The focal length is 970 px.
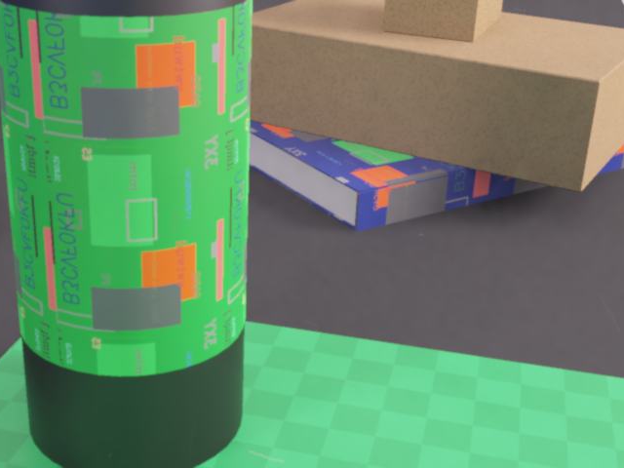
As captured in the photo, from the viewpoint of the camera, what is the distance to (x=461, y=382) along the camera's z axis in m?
0.376

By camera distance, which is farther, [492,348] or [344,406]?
[492,348]

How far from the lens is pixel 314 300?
43.3 centimetres

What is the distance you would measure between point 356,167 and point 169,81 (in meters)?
0.274

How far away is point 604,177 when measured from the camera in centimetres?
59.6

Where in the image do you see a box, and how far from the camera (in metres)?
(453,90), 0.523 metres

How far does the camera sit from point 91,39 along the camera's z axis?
25.3cm

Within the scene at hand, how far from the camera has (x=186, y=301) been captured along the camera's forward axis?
292mm

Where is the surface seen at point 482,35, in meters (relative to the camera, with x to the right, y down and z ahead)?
(0.099, -0.116, 0.569)

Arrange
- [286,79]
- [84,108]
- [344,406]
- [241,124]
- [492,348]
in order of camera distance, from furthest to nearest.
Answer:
[286,79], [492,348], [344,406], [241,124], [84,108]

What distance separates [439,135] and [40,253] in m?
0.299

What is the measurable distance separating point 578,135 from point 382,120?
11.0 centimetres

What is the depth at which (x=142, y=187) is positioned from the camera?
0.890 ft

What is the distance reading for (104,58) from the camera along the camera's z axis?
10.02 inches

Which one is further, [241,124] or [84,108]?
[241,124]

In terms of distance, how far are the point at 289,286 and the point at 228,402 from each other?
126 mm

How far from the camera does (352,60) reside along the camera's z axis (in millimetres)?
547

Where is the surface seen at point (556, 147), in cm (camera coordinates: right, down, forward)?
(12.7, -4.5, 50.6)
